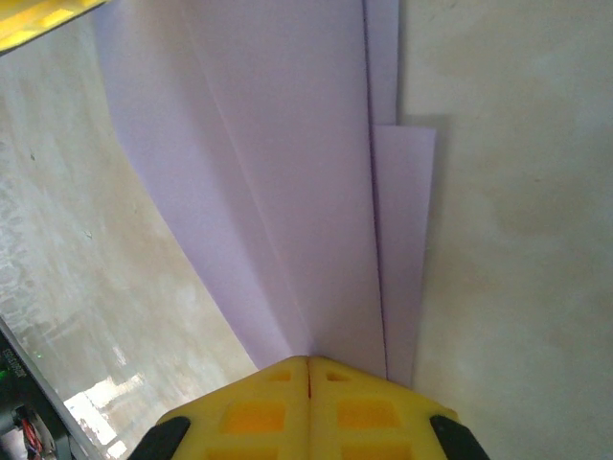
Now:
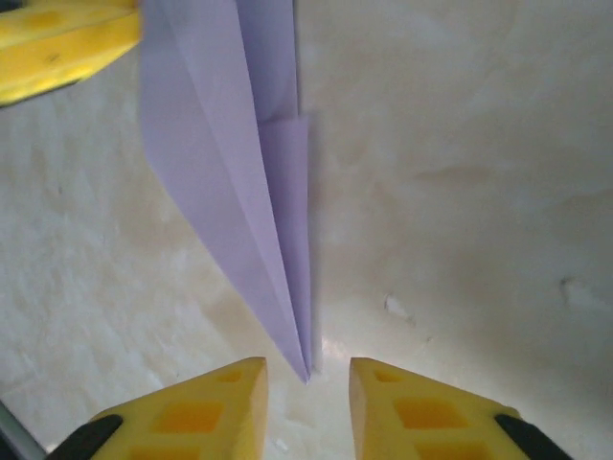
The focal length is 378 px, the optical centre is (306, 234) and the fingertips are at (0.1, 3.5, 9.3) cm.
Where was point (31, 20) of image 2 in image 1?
out of view
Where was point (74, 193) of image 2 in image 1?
[46, 162]
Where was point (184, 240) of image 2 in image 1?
[188, 273]
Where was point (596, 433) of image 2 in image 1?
out of view
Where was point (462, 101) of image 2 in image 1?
out of view
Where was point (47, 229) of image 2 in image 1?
[29, 200]
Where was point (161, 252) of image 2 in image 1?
[160, 278]
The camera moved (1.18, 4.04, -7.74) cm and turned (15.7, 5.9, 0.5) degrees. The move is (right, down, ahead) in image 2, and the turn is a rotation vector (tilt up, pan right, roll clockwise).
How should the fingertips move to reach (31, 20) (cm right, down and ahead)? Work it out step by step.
In image 1: out of view, so can't triangulate
Estimated depth ≈ 9.6 cm
Right of the camera = (x - centre x) × depth / focal length = (31 - 306) × 9.6 / 378 = -7.0 cm
Down from the camera = (y - centre y) × depth / focal length = (20 - 234) × 9.6 / 378 = -5.4 cm
From the fingertips = (right, down, depth) - fingertips = (-7.0, -5.4, 9.6) - (0.1, 3.5, 9.3) = (-7.1, -8.9, 0.3) cm
Is that point where the fingertips would close? no
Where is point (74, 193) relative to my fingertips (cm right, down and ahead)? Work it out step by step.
In image 1: (46, 162)
Lens distortion: small
Corrected for the turn = (46, 162) rotated by (-15.7, -5.9, -0.5) degrees = (-12, 268)
Disparity in x = -12 - 74 = -86 px
Pixels from centre = -12 - 306 = -318 px
Depth = (focal length × move right - pixels from centre × move ahead) / disparity = (378 × 1.18 - (-318) × (-7.74)) / (-86) = (446.04 - 2461.32) / (-86) = -2015.28 / (-86) = 23.4 cm
Right of the camera ≈ -14.6 cm
Down from the camera ≈ -2.6 cm
From the fingertips = (right, down, depth) - fingertips = (-14.6, -2.6, 23.4) - (0.1, 3.5, 9.3) = (-14.7, -6.1, 14.1) cm
Is that point where the fingertips would close? no
